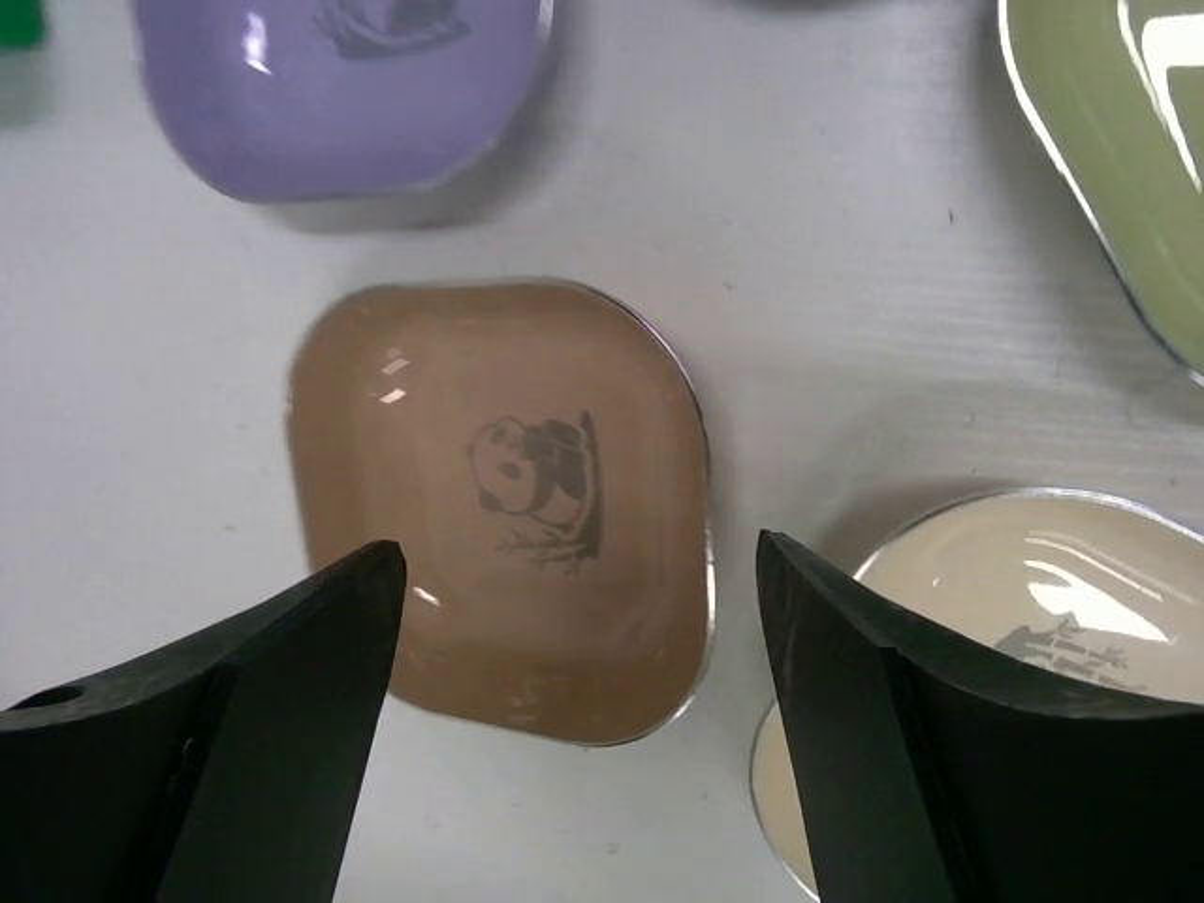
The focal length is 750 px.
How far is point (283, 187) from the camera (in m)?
0.235
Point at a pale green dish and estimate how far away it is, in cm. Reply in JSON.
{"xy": [1105, 74], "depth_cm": 16.2}
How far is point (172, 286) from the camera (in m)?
0.294
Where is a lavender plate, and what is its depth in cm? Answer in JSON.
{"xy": [286, 98], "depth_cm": 24.9}
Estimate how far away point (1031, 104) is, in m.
0.150
